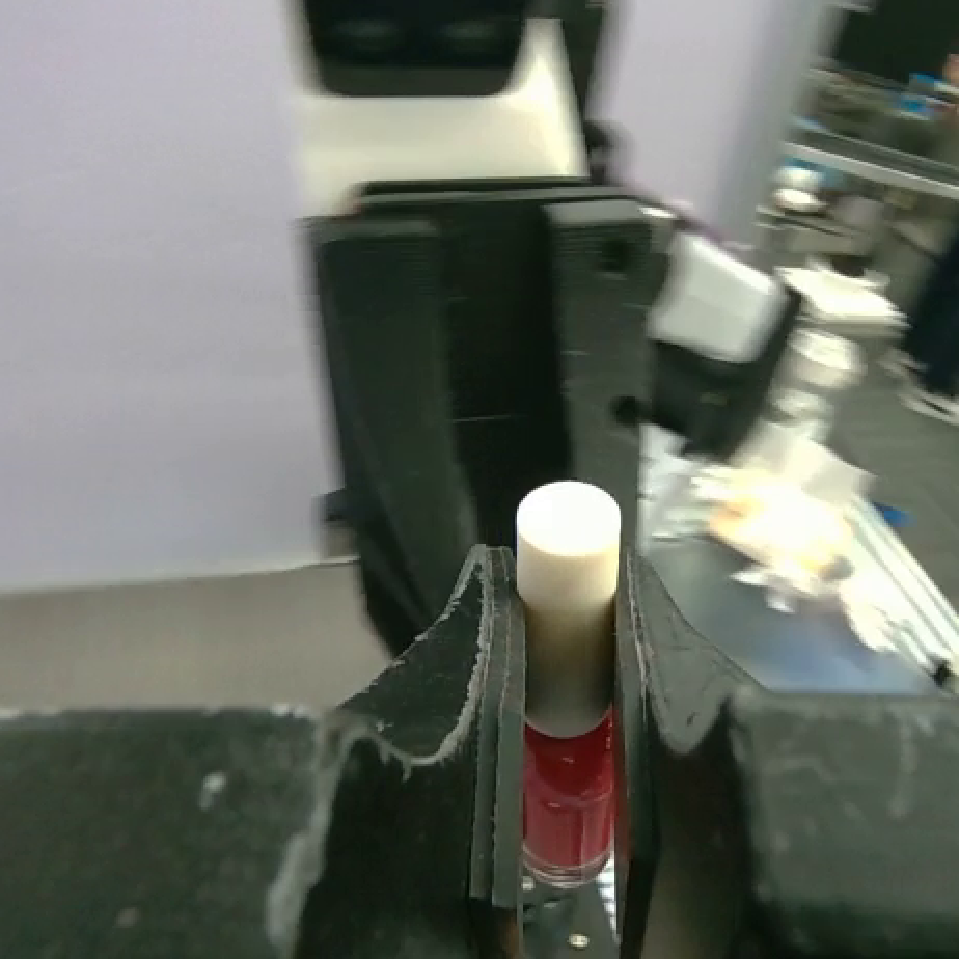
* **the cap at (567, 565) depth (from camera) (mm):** 105
